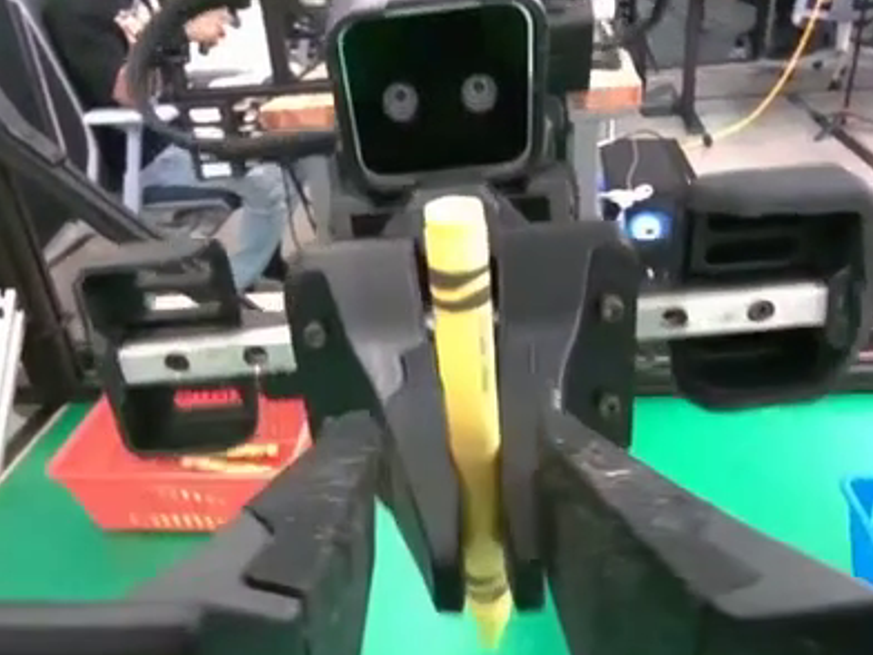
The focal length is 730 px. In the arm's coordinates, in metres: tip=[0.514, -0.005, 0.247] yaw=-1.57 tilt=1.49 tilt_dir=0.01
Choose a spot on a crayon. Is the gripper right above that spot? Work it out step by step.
Crayon: pixel (457, 382)
Spot straight below the gripper: (469, 470)
Error right in the picture ~ -0.001 m
Error up in the picture ~ 0.004 m
Picture right, in the arm's axes = (cos(yaw), sin(yaw)) = (cos(-1.57), sin(-1.57)) = (0.001, -1.000)
Picture up, in the arm's axes = (-sin(yaw), cos(yaw)) = (1.000, 0.001)
Move = error right * picture right + error up * picture up = -0.001 * (0.001, -1.000) + 0.004 * (1.000, 0.001) = (0.004, 0.001) m
New position = tip + move = (0.514, -0.005) + (0.004, 0.001) = (0.518, -0.004) m
Distance to move = sqrt(0.004**2 + 0.001**2) = 0.004 m
Lined up (within 0.02 m)? 0.004 < 0.02, so yes
